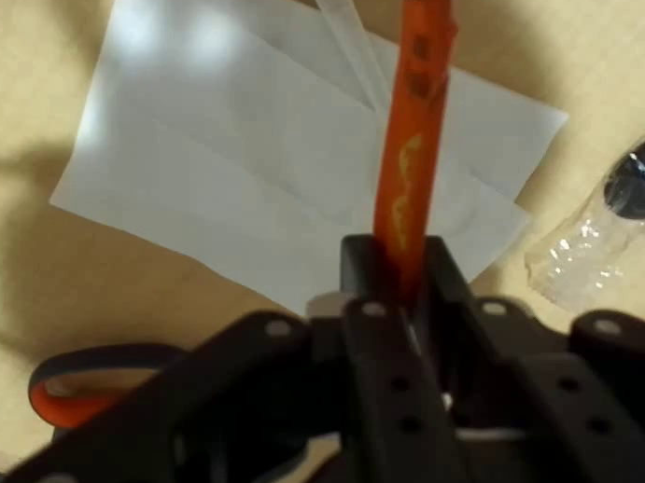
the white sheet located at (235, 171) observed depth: 255 millimeters.
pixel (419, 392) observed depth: 99 millimeters.
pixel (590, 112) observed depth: 266 millimeters.
